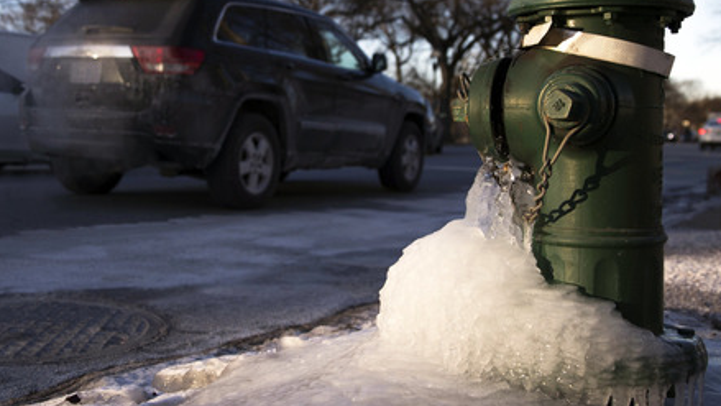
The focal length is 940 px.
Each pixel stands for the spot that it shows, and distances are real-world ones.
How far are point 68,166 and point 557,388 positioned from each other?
6804 mm

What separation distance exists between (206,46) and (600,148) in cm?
534

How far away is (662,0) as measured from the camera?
2.21 metres

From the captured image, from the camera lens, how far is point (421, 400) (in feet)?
7.01

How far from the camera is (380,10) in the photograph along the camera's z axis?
1831 inches

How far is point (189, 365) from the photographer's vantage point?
2.69 m

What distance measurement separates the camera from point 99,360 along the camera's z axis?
302 cm

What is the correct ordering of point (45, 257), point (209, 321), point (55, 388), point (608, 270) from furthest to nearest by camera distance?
point (45, 257)
point (209, 321)
point (55, 388)
point (608, 270)

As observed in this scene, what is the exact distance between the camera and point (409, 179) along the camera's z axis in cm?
1006

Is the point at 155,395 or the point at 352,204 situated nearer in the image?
the point at 155,395

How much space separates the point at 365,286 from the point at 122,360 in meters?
1.73

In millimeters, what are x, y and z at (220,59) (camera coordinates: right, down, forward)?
(-1094, -1120, 7279)

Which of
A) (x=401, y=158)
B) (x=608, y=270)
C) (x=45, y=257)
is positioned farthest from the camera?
(x=401, y=158)

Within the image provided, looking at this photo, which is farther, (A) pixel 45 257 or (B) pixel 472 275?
(A) pixel 45 257

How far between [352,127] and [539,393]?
22.4 feet

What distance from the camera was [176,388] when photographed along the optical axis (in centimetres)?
264

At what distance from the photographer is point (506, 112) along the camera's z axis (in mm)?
2309

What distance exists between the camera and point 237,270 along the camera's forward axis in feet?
15.9

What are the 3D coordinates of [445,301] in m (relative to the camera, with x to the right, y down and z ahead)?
(0.21, 0.24, 2.34)

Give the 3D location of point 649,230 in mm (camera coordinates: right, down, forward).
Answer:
(684, 64, 2290)

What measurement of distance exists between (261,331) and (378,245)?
249cm

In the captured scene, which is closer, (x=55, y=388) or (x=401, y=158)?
(x=55, y=388)

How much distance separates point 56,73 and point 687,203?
262 inches
